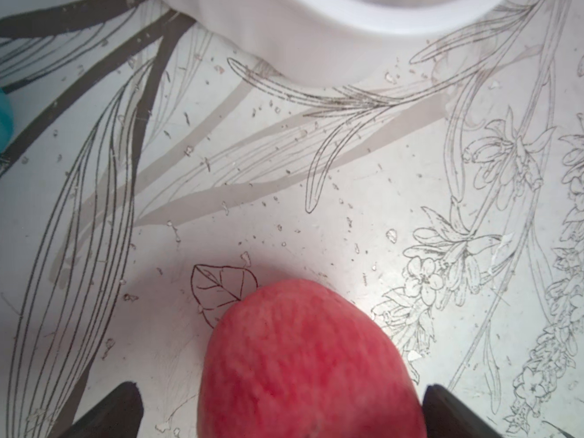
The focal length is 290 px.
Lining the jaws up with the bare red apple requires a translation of 0.006 m to the right and 0.023 m up.
